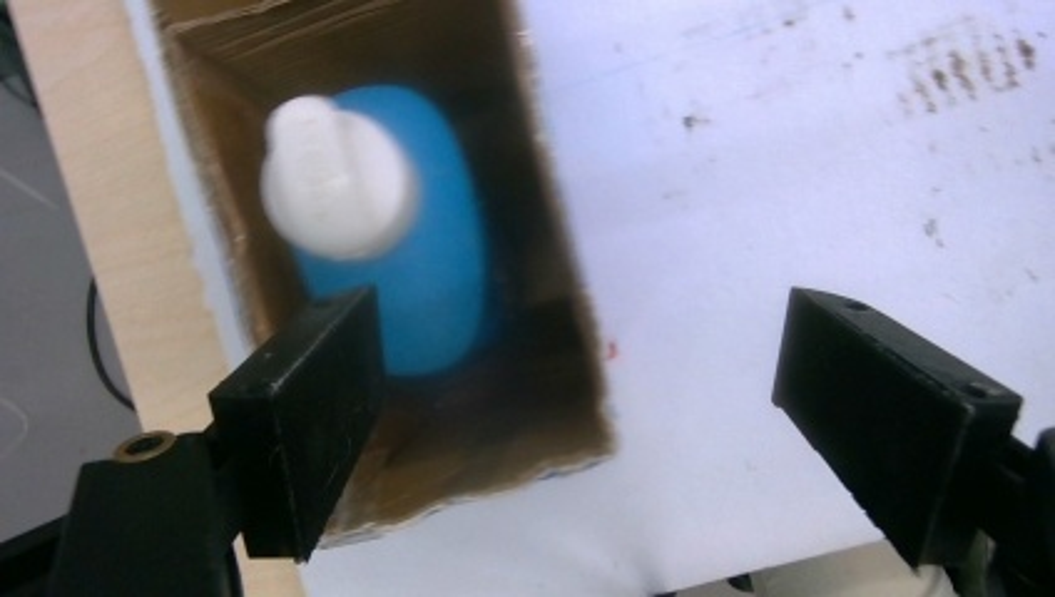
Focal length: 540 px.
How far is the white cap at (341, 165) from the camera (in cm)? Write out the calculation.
Real size ~ 3.2 cm
Endpoints: (332, 256), (348, 110)
Apparent size = sqrt((348 - 332)**2 + (256 - 110)**2) = 147 px
Distance = focal length * real size / apparent size = 540 * 3.2 / 147 = 11.8 cm
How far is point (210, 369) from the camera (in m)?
0.346
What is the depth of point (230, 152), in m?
0.164
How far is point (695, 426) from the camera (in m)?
0.307
